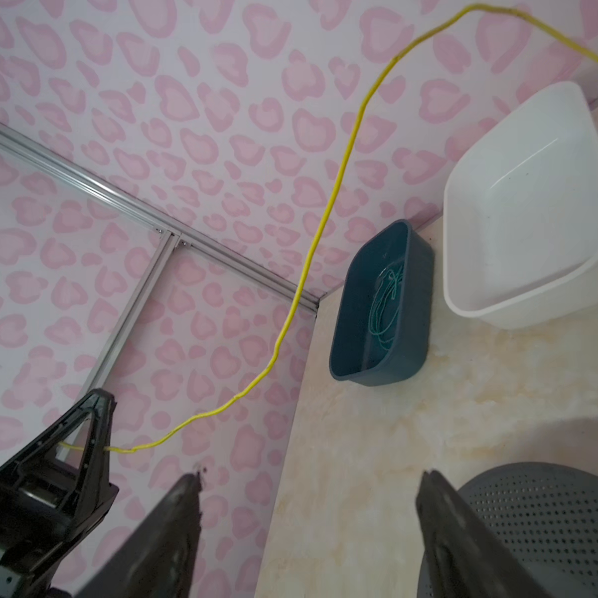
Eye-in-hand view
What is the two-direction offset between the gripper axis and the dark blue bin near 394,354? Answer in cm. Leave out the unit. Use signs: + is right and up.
11.3, -15.7
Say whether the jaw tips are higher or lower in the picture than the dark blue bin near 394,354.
lower
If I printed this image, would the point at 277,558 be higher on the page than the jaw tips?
no
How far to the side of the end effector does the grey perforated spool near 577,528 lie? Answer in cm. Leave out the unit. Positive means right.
16.0
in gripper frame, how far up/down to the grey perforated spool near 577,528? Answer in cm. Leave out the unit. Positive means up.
-11.2
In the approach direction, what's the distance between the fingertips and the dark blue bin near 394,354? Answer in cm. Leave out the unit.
28.4
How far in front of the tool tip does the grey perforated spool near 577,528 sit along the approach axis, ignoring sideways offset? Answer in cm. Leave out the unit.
5.6
